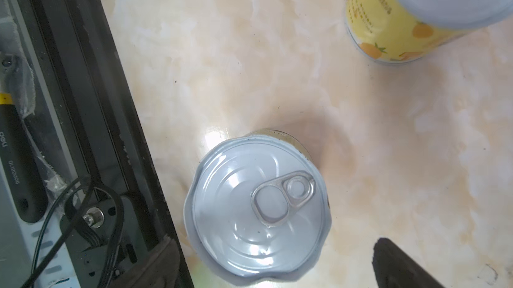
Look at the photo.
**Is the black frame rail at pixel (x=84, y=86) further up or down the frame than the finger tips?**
The black frame rail at pixel (x=84, y=86) is further up in the frame.

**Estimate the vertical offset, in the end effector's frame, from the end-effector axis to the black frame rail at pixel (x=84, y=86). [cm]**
Move the gripper 4.4 cm up.

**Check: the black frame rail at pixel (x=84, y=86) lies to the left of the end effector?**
Yes

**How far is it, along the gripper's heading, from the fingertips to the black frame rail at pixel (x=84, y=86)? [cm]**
10.9 cm or so.

